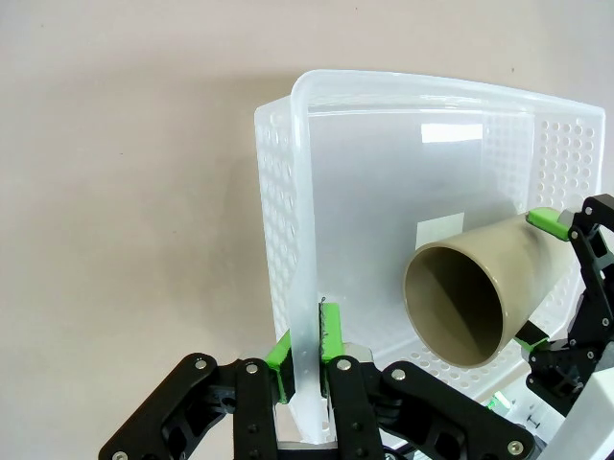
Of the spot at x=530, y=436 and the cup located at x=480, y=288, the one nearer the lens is the spot at x=530, y=436.
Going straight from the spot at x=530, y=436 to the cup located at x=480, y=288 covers 0.199 m.
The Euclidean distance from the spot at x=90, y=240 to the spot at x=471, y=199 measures 0.266 m.
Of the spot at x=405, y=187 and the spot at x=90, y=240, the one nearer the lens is the spot at x=90, y=240.
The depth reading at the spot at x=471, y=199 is 0.252 m.
